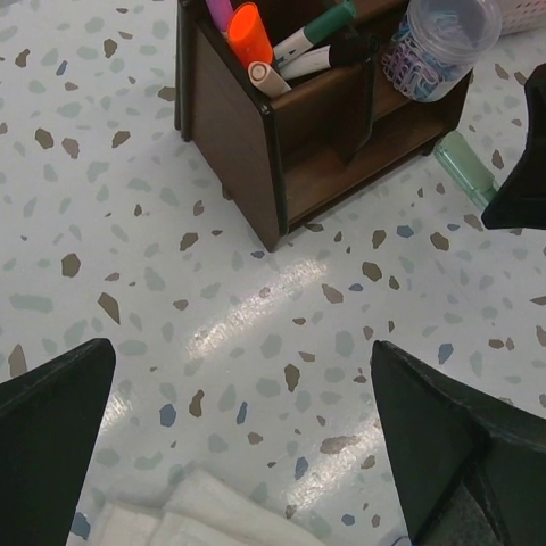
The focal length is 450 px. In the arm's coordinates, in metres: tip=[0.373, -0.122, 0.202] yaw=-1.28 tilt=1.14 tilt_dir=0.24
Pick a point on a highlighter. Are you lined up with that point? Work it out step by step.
Highlighter: pixel (249, 42)
Where the gripper would land if lowered straight down: (224, 384)
Offset right in the image ~ 0.005 m
Offset up in the image ~ 0.176 m
Image right, in the arm's axes = (cos(yaw), sin(yaw)) = (cos(-1.28), sin(-1.28)) = (0.287, -0.958)
Image up, in the arm's axes = (-sin(yaw), cos(yaw)) = (0.958, 0.287)
Move = offset right * image right + offset up * image up = 0.005 * (0.287, -0.958) + 0.176 * (0.958, 0.287) = (0.170, 0.046) m
Target = tip + move = (0.373, -0.122) + (0.170, 0.046) = (0.543, -0.076) m
Distance to move = sqrt(0.170**2 + 0.046**2) = 0.176 m
Lined up (within 0.02 m)? 0.176 >= 0.02, so no
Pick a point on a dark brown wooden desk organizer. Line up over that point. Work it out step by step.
Dark brown wooden desk organizer: pixel (338, 150)
Where the gripper would land if lowered straight down: (224, 384)
Offset right in the image ~ 0.081 m
Offset up in the image ~ 0.172 m
Image right, in the arm's axes = (cos(yaw), sin(yaw)) = (cos(-1.28), sin(-1.28)) = (0.287, -0.958)
Image up, in the arm's axes = (-sin(yaw), cos(yaw)) = (0.958, 0.287)
Move = offset right * image right + offset up * image up = 0.081 * (0.287, -0.958) + 0.172 * (0.958, 0.287) = (0.188, -0.028) m
Target = tip + move = (0.373, -0.122) + (0.188, -0.028) = (0.561, -0.150) m
Distance to move = sqrt(0.188**2 + (-0.028)**2) = 0.190 m
Lined up already (within 0.02 m)? 0.190 >= 0.02, so no
